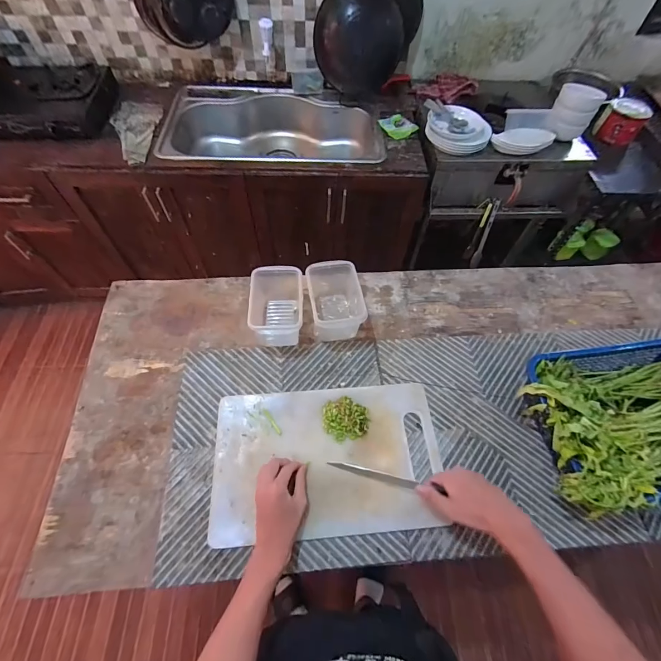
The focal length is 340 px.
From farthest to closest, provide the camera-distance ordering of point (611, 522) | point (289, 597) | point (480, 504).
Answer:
1. point (289, 597)
2. point (611, 522)
3. point (480, 504)

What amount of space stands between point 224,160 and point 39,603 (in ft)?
5.51

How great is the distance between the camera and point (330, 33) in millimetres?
1273

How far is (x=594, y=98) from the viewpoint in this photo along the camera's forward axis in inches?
45.11

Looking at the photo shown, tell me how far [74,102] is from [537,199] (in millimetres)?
1827

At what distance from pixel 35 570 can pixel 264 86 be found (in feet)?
5.72

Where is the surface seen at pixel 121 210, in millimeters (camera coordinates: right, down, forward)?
(-848, -486, 1392)

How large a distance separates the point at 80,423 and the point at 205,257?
3.458 feet

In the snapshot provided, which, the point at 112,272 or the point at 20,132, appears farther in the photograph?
the point at 112,272

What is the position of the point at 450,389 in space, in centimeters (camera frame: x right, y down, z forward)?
(24.0, 11.9, 68.4)

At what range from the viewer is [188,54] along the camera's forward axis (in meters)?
1.45

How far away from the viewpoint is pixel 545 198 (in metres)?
1.40

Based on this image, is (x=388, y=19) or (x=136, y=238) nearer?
(x=388, y=19)

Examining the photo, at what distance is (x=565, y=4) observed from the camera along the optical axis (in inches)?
51.78

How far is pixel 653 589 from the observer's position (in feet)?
4.33

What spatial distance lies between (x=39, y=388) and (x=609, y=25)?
2.87 m

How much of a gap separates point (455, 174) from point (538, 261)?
0.63 m

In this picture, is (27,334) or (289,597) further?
(27,334)

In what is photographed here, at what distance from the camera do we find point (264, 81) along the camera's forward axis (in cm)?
150.2

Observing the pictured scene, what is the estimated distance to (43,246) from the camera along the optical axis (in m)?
1.58

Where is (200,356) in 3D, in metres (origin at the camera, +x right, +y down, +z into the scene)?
(-0.270, 0.054, 0.713)

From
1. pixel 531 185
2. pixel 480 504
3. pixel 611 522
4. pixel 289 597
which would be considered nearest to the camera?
pixel 480 504

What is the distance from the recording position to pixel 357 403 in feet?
2.15
